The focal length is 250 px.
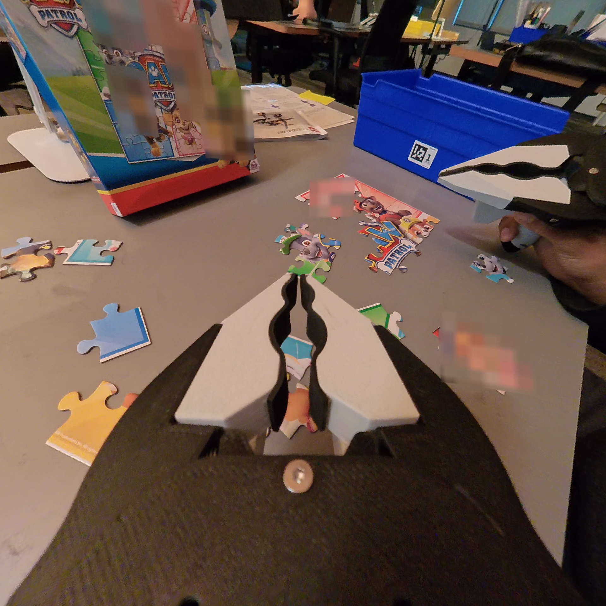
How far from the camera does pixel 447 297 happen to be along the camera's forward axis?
0.849 ft

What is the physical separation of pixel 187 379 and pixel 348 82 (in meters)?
2.572

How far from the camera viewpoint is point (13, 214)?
0.252 m

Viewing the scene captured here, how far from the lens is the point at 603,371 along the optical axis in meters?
0.296

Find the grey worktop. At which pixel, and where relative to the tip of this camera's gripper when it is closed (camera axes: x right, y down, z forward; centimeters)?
[196, 255], offset (-10.4, -3.2, 9.7)

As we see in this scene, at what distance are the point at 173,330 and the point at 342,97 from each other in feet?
8.380

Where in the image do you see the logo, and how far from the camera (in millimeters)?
[390,236], 313 millimeters

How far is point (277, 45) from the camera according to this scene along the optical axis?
2.083 meters

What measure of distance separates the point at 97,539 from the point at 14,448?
0.161m

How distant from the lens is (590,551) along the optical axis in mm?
149

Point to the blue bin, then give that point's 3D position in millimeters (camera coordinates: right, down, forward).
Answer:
(459, 115), at (216, -259, 351)

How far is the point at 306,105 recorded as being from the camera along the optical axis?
23.87 inches

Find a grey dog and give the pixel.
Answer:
(310, 249)

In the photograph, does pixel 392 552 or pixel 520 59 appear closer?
pixel 392 552

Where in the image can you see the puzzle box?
(157, 108)

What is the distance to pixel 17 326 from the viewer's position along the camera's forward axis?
182mm

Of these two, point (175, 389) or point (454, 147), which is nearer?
point (175, 389)

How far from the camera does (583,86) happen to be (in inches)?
40.84

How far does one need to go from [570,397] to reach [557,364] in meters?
0.031

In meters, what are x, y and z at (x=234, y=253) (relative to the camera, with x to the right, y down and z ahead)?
(-0.069, -0.050, 0.259)

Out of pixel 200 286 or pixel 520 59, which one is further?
pixel 520 59

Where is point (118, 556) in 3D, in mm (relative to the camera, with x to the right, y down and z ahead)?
(-29, 40, 40)
